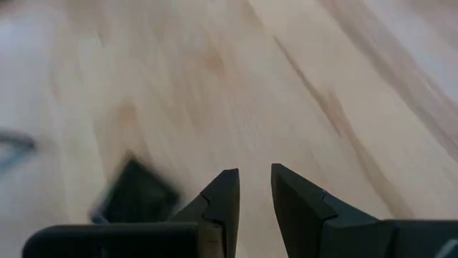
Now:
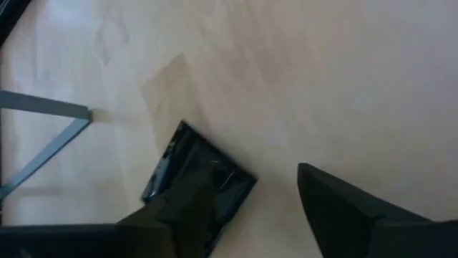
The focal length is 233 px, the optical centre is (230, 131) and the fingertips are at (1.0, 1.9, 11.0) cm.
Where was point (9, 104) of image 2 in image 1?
out of view
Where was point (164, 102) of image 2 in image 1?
[115, 140]
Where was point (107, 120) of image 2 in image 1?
[53, 151]
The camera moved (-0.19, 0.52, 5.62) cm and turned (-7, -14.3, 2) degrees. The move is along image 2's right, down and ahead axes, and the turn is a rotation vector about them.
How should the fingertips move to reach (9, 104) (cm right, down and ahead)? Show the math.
Match in image 1: out of view, so can't triangulate
Depth by eye ≈ 17.4 cm
Right of the camera ≈ -16.8 cm
Down from the camera ≈ -2.0 cm
Offset = (right, down, depth) - fingertips = (-16.8, -2.0, 17.4) - (1.0, 1.9, 11.0) = (-17.8, -3.9, 6.4) cm
Between the fingers? no
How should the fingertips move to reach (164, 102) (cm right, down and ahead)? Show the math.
Match in image 1: (115, 140)
Lens distortion: small, but the point shifts too little to triangulate reliably
Depth by eye ≈ 17.7 cm
Right of the camera = (x - centre x) * depth / focal length = (164 - 230) * 17.7 / 233 = -5.0 cm
Down from the camera = (y - centre y) * depth / focal length = (102 - 131) * 17.7 / 233 = -2.2 cm
Offset = (right, down, depth) - fingertips = (-5.0, -2.2, 17.7) - (1.0, 1.9, 11.0) = (-6.0, -4.1, 6.7) cm
Between the fingers? no
